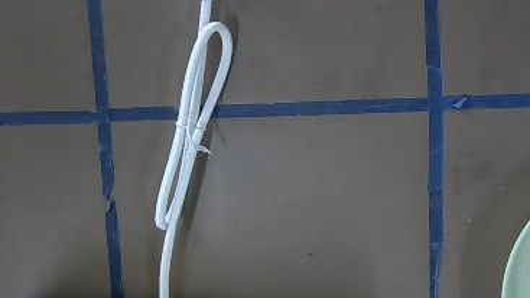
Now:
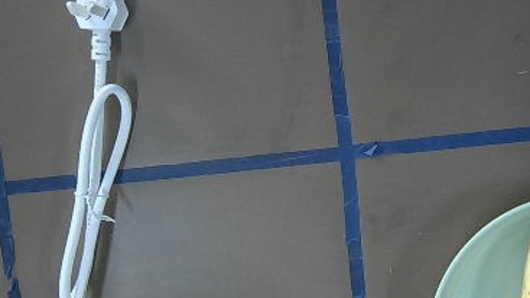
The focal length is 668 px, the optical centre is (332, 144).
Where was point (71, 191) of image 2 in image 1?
[172, 122]
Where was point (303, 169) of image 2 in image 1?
[392, 117]
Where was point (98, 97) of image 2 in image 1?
[203, 34]
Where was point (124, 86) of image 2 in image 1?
[227, 24]
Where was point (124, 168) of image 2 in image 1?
[222, 103]
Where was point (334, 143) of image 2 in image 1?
[424, 94]
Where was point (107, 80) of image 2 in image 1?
[211, 18]
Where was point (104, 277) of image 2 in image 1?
[195, 205]
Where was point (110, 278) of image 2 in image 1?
[201, 207]
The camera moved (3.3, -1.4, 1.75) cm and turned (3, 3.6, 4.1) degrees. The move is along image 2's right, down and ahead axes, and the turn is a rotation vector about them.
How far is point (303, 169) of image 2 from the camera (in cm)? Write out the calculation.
In image 1: (392, 117)
Lens distortion: small
With the camera's turn undone = (392, 117) rotated by (-3, -3.6, -4.1) degrees = (349, 149)
Shift in x = 349 - 303 = 46 px
Pixels from centre = 349 - 332 = 17 px
Depth = (focal length * move right - pixels from centre * move ahead) / shift = (668 * 3.3 - 17 * 1.75) / 46 = (2204.4 - 29.75) / 46 = 2174.65 / 46 = 47.3 cm
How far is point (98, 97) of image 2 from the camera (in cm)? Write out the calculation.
In image 1: (203, 34)
Lens distortion: small
With the camera's turn undone = (203, 34) rotated by (-3, -3.6, -4.1) degrees = (154, 79)
Shift in x = 154 - 98 = 56 px
Pixels from centre = 154 - 332 = -178 px
Depth = (focal length * move right - pixels from centre * move ahead) / shift = (668 * 3.3 - (-178) * 1.75) / 56 = (2204.4 - (-311.5)) / 56 = 2515.9 / 56 = 44.9 cm
